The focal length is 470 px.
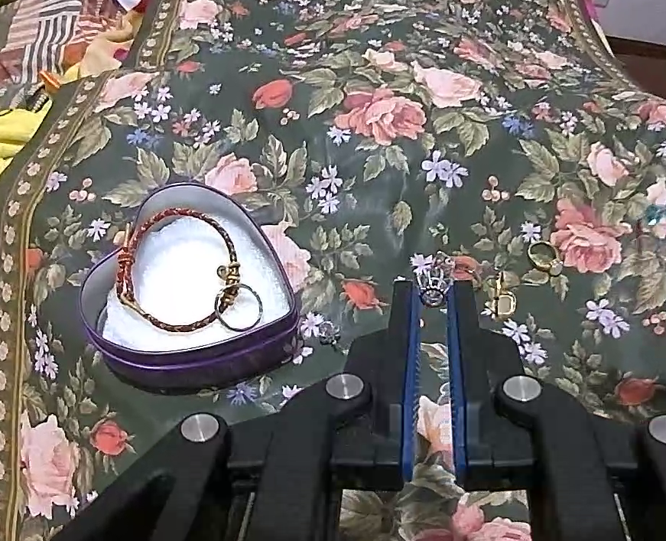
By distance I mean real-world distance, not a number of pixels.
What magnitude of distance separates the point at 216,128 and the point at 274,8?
1.129 feet

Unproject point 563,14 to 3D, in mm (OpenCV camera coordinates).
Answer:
(392, -441, 655)

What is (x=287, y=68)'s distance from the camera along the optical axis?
0.330 m

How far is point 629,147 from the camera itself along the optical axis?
0.305m

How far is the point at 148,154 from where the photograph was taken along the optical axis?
0.289 meters

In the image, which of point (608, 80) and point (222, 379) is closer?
point (222, 379)

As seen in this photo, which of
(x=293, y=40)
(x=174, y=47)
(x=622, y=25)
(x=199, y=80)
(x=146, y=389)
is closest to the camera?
(x=146, y=389)

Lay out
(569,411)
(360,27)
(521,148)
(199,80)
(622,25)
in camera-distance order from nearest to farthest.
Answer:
(569,411) → (521,148) → (199,80) → (360,27) → (622,25)

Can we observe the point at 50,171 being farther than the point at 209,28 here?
No

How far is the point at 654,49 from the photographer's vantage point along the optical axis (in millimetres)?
1601

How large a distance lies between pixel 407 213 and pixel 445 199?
2.6 centimetres

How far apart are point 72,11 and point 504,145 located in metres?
0.949

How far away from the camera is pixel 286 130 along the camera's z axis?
294mm

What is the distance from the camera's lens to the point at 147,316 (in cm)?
19.9

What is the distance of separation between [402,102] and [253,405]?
0.219 meters

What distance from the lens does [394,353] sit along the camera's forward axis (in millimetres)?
94

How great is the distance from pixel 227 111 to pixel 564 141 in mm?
242

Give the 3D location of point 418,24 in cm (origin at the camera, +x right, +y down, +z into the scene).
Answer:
(8.4, -25.7, 44.1)

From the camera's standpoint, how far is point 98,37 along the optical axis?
534mm

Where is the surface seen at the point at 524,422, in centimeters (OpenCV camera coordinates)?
(3.1, 2.7, 7.3)

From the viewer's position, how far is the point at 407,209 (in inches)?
10.66

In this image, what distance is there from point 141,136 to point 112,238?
0.281 feet

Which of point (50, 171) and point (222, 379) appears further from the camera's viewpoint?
point (50, 171)
